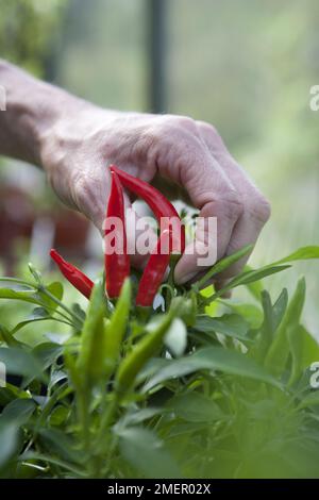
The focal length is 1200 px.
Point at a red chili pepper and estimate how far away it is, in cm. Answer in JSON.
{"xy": [120, 239], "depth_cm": 64.5}
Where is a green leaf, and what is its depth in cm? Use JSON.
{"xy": [212, 364], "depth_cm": 52.4}
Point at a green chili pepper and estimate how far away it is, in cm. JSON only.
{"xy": [94, 339], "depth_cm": 50.9}
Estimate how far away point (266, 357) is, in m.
0.601
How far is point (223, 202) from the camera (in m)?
0.714
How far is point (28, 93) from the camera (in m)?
0.967
